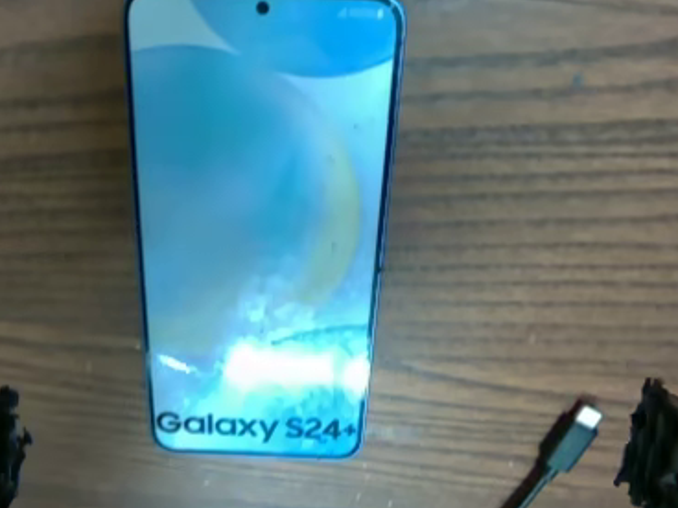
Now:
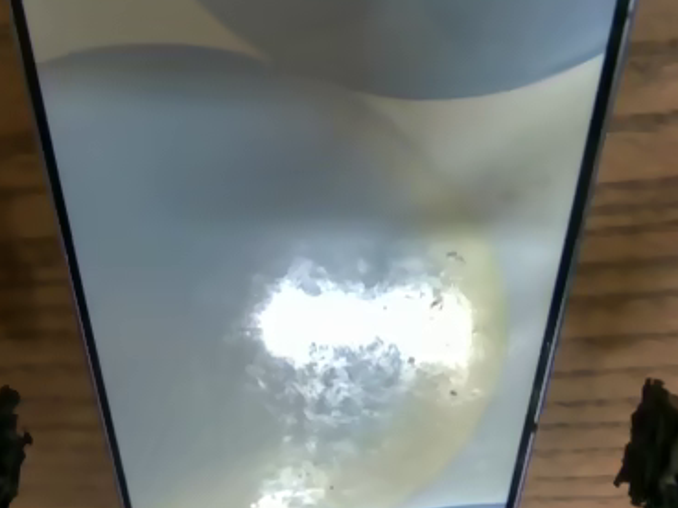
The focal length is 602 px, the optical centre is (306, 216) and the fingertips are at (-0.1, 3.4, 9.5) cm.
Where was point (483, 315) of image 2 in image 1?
[346, 195]
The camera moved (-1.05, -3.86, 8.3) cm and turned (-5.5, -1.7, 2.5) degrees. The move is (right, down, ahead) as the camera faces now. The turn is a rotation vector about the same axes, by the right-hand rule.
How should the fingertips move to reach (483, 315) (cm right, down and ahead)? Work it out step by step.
Same point in image 1: (346, 195)
Lens distortion: small
Corrected for the turn = (346, 195) rotated by (5.5, 1.7, -2.5) degrees = (362, 135)
Shift in y = 135 - 315 = -180 px
Pixels from centre = 135 - 216 = -81 px
Depth = (focal length · move down - pixels from centre · move ahead) / shift = (602 · (-3.86) - (-81) · 8.3) / (-180) = (-2323.72 - (-672.3)) / (-180) = -1651.42 / (-180) = 9.2 cm
Right of the camera = (x - centre x) · depth / focal length = (483 - 306) · 9.2 / 602 = 2.7 cm
Down from the camera = (y - centre y) · depth / focal length = (315 - 216) · 9.2 / 602 = 1.5 cm
Offset = (right, down, depth) - fingertips = (2.7, 1.5, 9.2) - (-0.1, 3.4, 9.5) = (2.8, -1.9, -0.3) cm
Between the fingers? no
